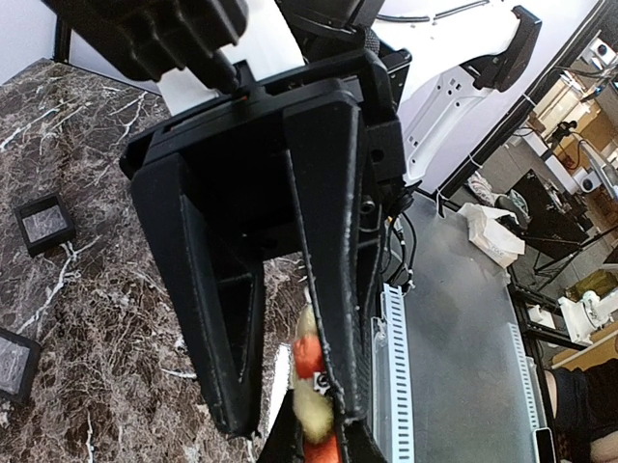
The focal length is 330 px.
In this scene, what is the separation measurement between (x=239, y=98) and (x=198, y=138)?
0.068 ft

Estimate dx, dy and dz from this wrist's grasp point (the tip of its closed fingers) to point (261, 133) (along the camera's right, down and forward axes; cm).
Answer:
(-1.5, -8.3, 0.3)

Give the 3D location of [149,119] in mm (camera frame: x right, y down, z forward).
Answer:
(-286, -203, 542)

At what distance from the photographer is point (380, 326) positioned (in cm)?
48.2

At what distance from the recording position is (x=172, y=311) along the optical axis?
0.362m

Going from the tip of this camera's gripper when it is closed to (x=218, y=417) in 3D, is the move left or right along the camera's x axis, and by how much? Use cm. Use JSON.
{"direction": "left", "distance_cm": 2.3}

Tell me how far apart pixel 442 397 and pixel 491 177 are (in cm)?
354.0

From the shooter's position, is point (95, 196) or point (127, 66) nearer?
point (127, 66)

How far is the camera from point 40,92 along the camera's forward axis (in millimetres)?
454

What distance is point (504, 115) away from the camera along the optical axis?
627 millimetres

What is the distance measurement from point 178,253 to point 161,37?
0.056 metres

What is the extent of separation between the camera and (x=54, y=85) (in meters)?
0.481

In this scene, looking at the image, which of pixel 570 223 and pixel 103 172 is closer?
pixel 103 172

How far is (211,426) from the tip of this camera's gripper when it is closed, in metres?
0.278

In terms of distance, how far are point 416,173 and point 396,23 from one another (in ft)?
0.913

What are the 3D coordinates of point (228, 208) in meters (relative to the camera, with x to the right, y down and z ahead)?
(-0.028, -0.008, 0.121)

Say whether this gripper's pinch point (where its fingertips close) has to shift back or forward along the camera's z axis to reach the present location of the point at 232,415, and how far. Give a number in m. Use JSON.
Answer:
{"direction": "back", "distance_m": 0.022}

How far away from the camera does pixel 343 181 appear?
77 mm

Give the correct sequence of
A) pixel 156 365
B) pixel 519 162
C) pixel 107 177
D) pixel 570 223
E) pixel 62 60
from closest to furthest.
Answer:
1. pixel 156 365
2. pixel 107 177
3. pixel 62 60
4. pixel 570 223
5. pixel 519 162

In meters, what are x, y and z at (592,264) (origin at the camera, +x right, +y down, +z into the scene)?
(3.322, 0.408, 2.800)

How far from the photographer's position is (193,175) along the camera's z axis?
0.102 metres

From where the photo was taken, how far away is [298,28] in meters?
0.143

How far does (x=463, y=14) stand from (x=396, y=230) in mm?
445

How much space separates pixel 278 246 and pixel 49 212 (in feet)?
1.275

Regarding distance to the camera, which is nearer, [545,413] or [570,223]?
[545,413]

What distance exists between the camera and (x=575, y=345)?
69.9 centimetres

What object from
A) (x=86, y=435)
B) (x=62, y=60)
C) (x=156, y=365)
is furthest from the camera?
(x=62, y=60)
